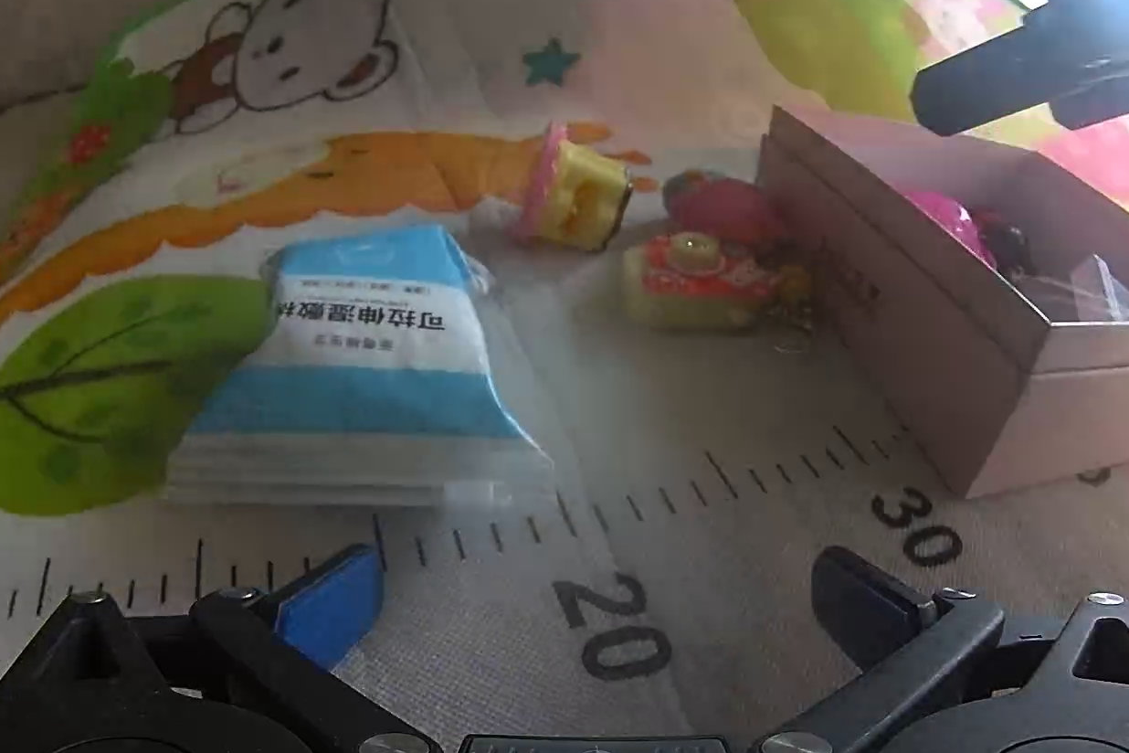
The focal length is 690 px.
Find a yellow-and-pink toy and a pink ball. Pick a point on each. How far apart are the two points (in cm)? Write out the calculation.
Yellow-and-pink toy: pixel (575, 199), depth ≈ 28.8 cm
Pink ball: pixel (721, 204), depth ≈ 29.6 cm
Offset across the image ≈ 6.5 cm
Depth offset = 29.6 − 28.8 = 0.8 cm
Distance = √(offset across the image² + depth offset²) = √(6.5² + 0.8²) = 6.5 cm
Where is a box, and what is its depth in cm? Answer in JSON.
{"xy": [940, 332], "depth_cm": 20.5}
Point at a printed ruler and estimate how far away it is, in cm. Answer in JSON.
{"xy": [638, 505], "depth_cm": 19.0}
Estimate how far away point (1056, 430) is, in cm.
18.8
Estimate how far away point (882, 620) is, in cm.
10.1
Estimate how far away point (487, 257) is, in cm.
29.5
